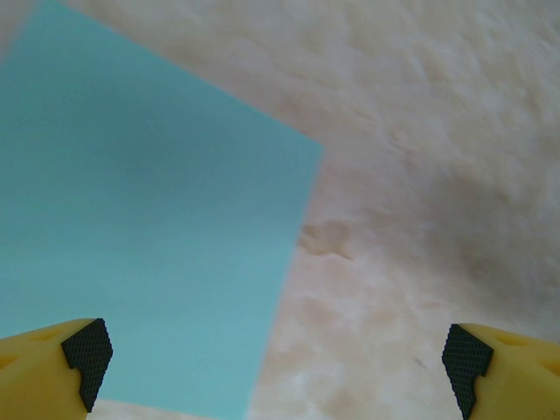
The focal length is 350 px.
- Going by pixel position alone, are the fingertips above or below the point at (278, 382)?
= above
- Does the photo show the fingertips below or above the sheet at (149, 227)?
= below
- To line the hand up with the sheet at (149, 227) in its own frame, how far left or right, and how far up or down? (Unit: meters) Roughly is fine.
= 0.07 to the left, 0.02 down
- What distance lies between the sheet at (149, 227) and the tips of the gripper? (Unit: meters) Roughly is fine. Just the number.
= 0.13
